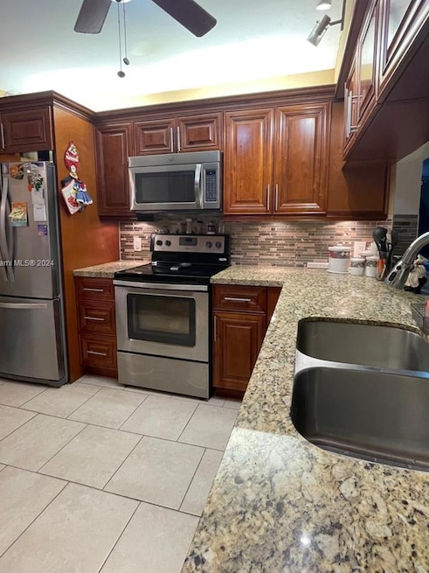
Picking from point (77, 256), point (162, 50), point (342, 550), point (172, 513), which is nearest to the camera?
point (342, 550)

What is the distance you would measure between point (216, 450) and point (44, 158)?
233 cm

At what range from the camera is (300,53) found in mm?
2189

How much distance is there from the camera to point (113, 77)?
263 cm

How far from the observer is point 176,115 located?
2.50m

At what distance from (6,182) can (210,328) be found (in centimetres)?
190

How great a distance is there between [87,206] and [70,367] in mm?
1350

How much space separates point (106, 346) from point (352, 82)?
252 cm

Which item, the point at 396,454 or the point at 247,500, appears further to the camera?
the point at 396,454

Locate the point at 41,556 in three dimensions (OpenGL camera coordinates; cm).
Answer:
(-69, -108, -138)

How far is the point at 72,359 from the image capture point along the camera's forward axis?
268 centimetres

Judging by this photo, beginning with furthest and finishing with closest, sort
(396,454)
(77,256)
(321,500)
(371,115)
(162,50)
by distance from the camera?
(77,256), (162,50), (371,115), (396,454), (321,500)

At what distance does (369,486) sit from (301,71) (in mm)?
2845

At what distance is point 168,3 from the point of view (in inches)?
57.1

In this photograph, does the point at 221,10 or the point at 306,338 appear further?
the point at 221,10

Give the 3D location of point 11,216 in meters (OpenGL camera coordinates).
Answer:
(-1.55, 0.55, -2.43)

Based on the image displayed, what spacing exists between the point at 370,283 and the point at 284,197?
35.5 inches

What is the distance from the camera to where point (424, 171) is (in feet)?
6.87

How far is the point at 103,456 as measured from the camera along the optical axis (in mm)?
1909

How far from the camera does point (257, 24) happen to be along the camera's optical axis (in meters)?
1.86

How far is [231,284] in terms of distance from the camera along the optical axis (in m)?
2.26

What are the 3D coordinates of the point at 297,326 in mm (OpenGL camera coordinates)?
(315, -145, -1211)

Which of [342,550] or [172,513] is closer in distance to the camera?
[342,550]
